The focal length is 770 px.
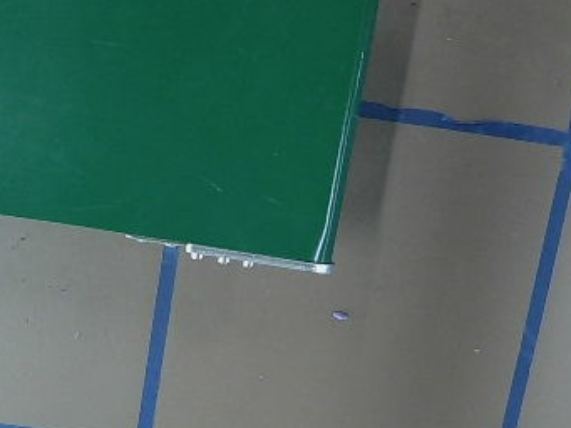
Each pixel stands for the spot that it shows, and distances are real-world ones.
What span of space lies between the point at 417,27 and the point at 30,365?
12.67 inches

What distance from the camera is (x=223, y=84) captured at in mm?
401

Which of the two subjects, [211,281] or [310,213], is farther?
[211,281]

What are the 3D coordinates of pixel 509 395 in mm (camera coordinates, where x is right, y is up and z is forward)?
(148, -120, 521)

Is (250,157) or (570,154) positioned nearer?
(250,157)

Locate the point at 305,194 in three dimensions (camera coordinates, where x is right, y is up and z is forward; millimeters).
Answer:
(10, 10, 413)

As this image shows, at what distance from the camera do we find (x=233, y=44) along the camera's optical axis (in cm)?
39.9

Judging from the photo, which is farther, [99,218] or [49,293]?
[49,293]

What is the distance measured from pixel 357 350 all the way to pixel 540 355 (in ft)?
0.395

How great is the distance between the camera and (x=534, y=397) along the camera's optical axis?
1.717 feet

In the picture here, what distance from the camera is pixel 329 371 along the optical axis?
50.6cm

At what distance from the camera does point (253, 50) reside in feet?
1.314

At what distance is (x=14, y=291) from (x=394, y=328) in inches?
9.63

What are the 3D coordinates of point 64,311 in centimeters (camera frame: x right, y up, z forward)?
(-14.1, -6.2, 48.3)

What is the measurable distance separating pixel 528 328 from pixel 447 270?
0.221 feet

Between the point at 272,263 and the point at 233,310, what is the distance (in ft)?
0.283

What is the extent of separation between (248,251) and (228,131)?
0.065m

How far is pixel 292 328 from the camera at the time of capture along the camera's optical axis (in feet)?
1.640

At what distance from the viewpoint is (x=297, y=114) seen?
0.407 m

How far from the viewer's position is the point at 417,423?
0.518m

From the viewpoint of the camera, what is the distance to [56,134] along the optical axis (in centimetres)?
39.7
